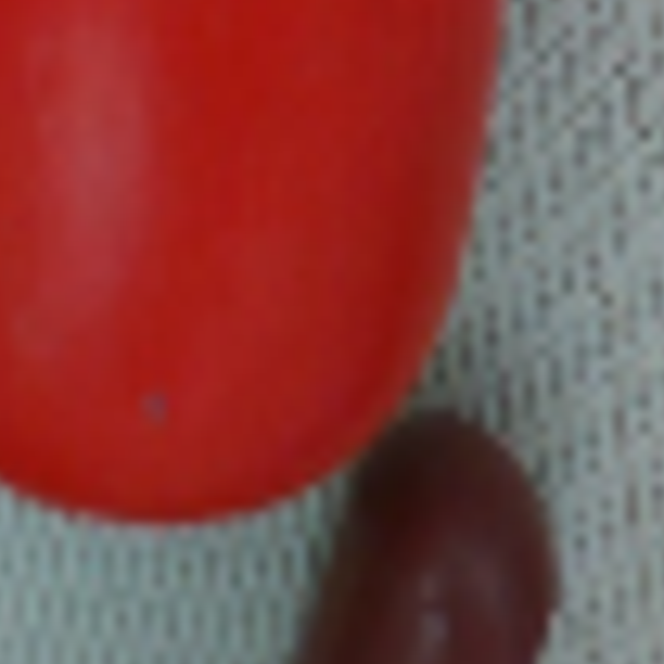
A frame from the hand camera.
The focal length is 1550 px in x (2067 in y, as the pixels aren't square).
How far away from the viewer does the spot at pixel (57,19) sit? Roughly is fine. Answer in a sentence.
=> The depth is 4 inches.
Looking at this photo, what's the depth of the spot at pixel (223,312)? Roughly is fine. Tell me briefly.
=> 4 inches or so.
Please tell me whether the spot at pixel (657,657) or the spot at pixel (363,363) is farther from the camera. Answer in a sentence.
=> The spot at pixel (657,657) is more distant.
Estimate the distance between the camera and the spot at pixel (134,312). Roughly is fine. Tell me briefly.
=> 4 inches.
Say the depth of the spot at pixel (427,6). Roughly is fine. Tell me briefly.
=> About 4 inches from the camera.
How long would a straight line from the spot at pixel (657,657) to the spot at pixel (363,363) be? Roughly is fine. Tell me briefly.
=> approx 2 inches
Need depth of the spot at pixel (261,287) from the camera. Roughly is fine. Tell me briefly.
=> Estimated at 4 inches.
